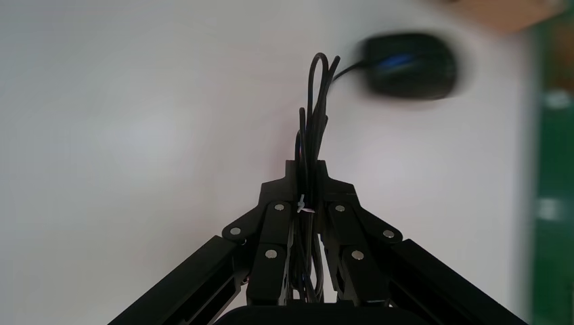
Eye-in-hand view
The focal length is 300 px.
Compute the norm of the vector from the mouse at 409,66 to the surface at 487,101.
12.1 cm.

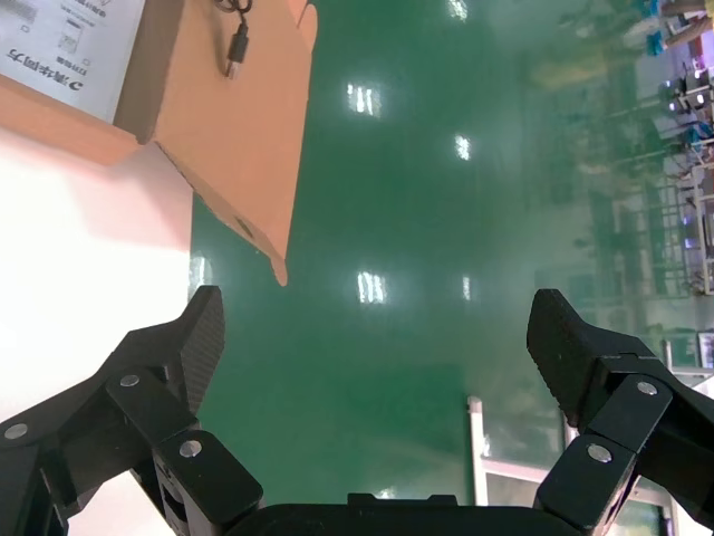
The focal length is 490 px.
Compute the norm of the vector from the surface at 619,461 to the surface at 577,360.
4.4 cm.

